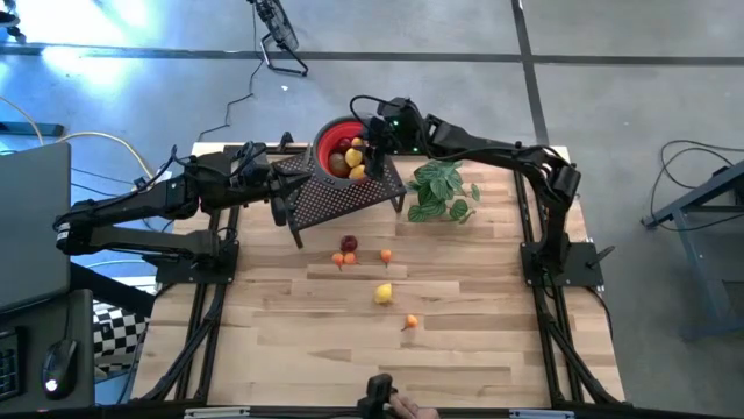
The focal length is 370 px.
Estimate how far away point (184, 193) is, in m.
0.679
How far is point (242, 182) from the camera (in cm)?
70.8
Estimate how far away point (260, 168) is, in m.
0.673
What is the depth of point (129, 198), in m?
0.687
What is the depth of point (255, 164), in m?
0.667
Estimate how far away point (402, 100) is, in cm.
77.4
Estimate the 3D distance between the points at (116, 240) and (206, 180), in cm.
32.9
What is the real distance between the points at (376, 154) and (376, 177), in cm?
5.6
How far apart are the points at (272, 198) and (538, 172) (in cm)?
50.2
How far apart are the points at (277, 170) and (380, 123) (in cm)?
25.4
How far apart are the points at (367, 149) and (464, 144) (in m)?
0.239
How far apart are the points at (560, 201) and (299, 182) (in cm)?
51.6
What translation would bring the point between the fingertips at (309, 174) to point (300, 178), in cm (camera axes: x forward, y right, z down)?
-1.8, -1.6, 1.1
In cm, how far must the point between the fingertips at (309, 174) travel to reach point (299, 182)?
2.9
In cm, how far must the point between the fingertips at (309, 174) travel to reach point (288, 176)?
4.4
